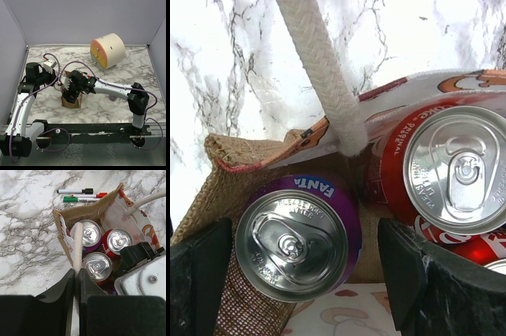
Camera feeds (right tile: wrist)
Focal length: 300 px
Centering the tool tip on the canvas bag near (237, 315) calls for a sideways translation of 3.5cm to the left.
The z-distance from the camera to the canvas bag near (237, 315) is 15.1cm.
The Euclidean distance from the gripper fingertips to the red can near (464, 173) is 7.5cm.
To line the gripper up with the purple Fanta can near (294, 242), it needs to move 0.4cm to the left.
